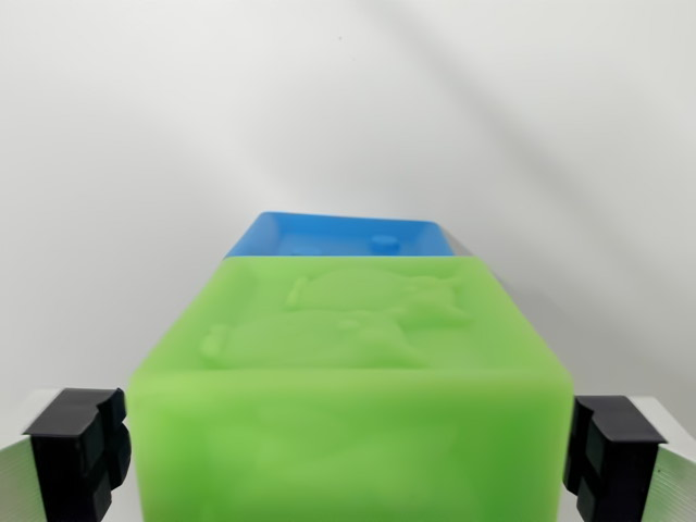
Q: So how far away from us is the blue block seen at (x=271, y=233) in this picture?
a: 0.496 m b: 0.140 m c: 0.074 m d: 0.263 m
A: b
